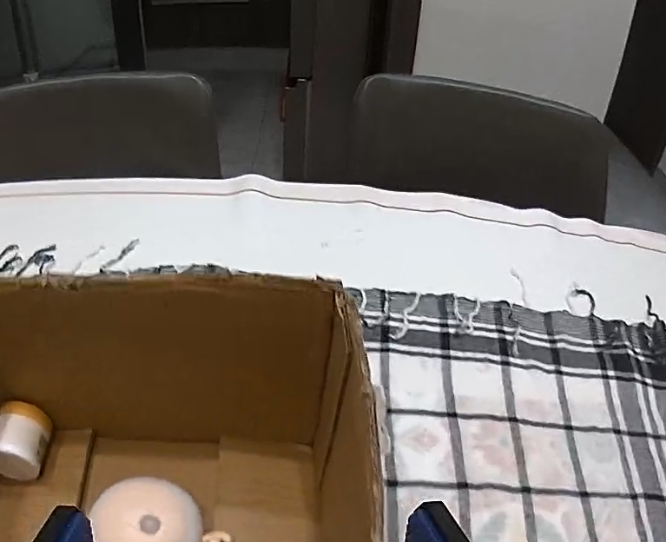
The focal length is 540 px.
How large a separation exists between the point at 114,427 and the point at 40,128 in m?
0.454

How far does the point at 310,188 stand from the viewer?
24.17 inches

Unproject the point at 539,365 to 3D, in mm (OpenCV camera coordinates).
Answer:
(184, 75, 443)

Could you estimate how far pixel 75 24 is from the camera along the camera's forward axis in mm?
1309

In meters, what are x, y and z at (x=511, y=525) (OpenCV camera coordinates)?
(0.129, 0.167, 0.324)

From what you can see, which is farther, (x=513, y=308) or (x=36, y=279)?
(x=513, y=308)

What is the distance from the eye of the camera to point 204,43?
308.0 centimetres

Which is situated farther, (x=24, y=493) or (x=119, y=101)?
(x=119, y=101)

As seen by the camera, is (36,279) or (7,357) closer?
(36,279)

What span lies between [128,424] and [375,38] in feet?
4.592

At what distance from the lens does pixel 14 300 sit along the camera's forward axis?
0.250 metres

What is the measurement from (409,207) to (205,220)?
0.228 metres

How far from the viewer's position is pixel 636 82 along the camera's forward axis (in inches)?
109.95

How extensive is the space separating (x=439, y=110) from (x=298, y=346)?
47.1cm

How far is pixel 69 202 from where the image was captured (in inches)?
22.22

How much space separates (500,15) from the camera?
123.7 centimetres

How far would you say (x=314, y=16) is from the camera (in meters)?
1.479
